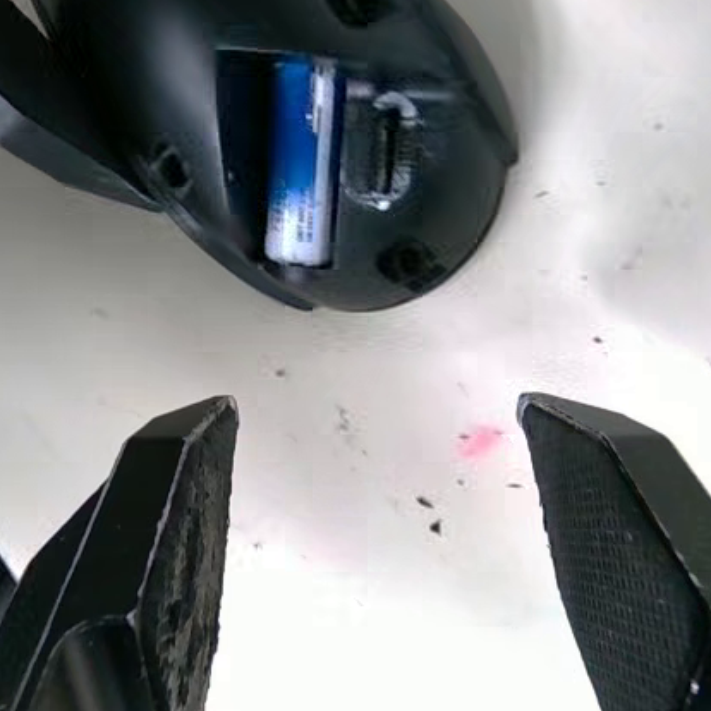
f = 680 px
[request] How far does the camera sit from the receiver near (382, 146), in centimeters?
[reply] 10.8
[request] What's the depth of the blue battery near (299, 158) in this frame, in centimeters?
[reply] 11.0
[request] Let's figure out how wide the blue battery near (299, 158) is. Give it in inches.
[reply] 0.5
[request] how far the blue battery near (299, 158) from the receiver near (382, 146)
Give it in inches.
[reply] 0.5
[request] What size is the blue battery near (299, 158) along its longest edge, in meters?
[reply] 0.033
